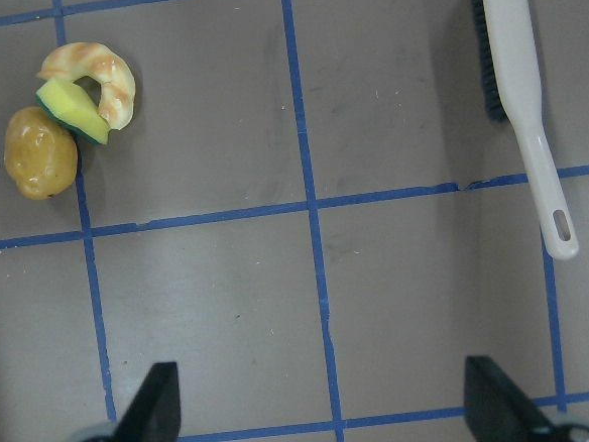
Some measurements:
**After going 6.5 inches forward, am I still short of the brush handle @ <562, 245>? (yes/no)**
yes

**Sideways, where's the brush handle @ <562, 245> compared to the fingertips? [inches] Number only. Use signs: + is right.**
8.9

